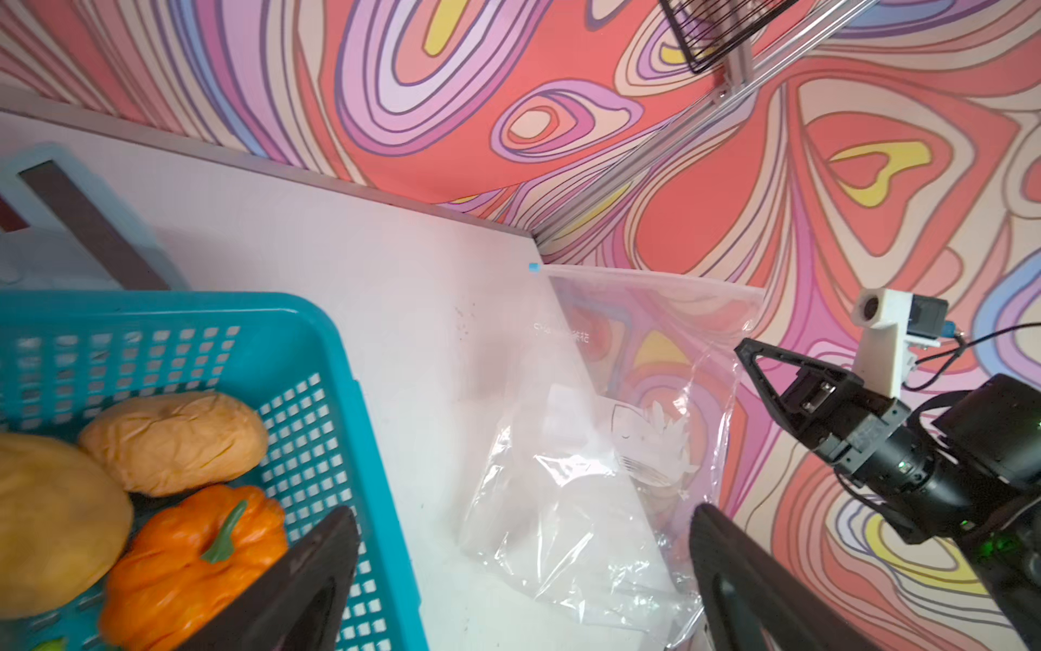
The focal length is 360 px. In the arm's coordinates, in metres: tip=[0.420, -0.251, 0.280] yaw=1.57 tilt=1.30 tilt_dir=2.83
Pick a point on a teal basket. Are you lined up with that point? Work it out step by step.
Teal basket: pixel (92, 349)
Spot straight below the gripper: (208, 604)
Gap right in the picture ≈ -0.111 m
Gap up in the picture ≈ 0.087 m
Picture right, in the arm's axes = (cos(yaw), sin(yaw)) = (cos(1.57), sin(1.57)) = (0.001, 1.000)
Picture up, in the arm's axes = (-sin(yaw), cos(yaw)) = (-1.000, 0.001)
Move = gap right × picture right + gap up × picture up = -0.111 × (0.001, 1.000) + 0.087 × (-1.000, 0.001) = (-0.087, -0.111) m
Goal = tip + move = (0.420, -0.251) + (-0.087, -0.111) = (0.333, -0.362) m
Distance to move = √((-0.087)² + (-0.111)²) = 0.141 m
Lined up (within 0.02 m)? 0.141 ≥ 0.02, so no
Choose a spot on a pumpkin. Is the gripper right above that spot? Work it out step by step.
Pumpkin: pixel (207, 546)
Spot straight below the gripper: (208, 604)
Gap right in the picture ≈ -0.024 m
Gap up in the picture ≈ 0.021 m
Picture right, in the arm's axes = (cos(yaw), sin(yaw)) = (cos(1.57), sin(1.57)) = (0.001, 1.000)
Picture up, in the arm's axes = (-sin(yaw), cos(yaw)) = (-1.000, 0.001)
Move = gap right × picture right + gap up × picture up = -0.024 × (0.001, 1.000) + 0.021 × (-1.000, 0.001) = (-0.021, -0.024) m
Goal = tip + move = (0.420, -0.251) + (-0.021, -0.024) = (0.399, -0.275) m
Distance to move = √((-0.021)² + (-0.024)²) = 0.032 m
Lined up (within 0.02 m)? 0.032 ≥ 0.02, so no
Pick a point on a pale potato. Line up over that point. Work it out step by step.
Pale potato: pixel (171, 444)
Spot straight below the gripper: (208, 604)
Gap right in the picture ≈ -0.063 m
Gap up in the picture ≈ 0.062 m
Picture right, in the arm's axes = (cos(yaw), sin(yaw)) = (cos(1.57), sin(1.57)) = (0.001, 1.000)
Picture up, in the arm's axes = (-sin(yaw), cos(yaw)) = (-1.000, 0.001)
Move = gap right × picture right + gap up × picture up = -0.063 × (0.001, 1.000) + 0.062 × (-1.000, 0.001) = (-0.062, -0.063) m
Goal = tip + move = (0.420, -0.251) + (-0.062, -0.063) = (0.358, -0.314) m
Distance to move = √((-0.062)² + (-0.063)²) = 0.088 m
Lined up already (within 0.02 m)? 0.088 ≥ 0.02, so no
